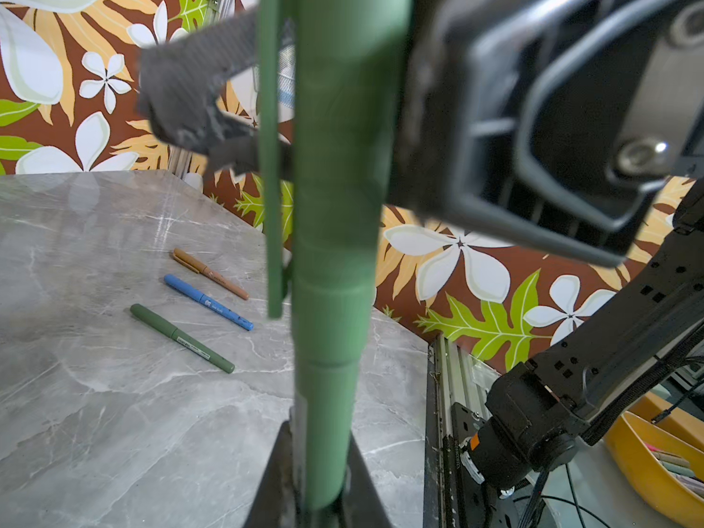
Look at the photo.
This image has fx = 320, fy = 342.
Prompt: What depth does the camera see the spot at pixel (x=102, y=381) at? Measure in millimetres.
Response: Close to 270 millimetres.

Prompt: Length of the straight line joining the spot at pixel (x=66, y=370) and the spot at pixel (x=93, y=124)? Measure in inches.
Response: Roughly 17.9 inches.

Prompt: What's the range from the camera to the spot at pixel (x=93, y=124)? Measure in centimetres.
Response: The depth is 51.0 centimetres.

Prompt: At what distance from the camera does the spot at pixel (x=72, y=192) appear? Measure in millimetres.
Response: Looks like 462 millimetres.

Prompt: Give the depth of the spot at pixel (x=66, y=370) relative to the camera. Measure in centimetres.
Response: The spot at pixel (x=66, y=370) sits about 26.0 centimetres away.

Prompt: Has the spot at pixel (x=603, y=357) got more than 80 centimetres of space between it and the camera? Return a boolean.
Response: False

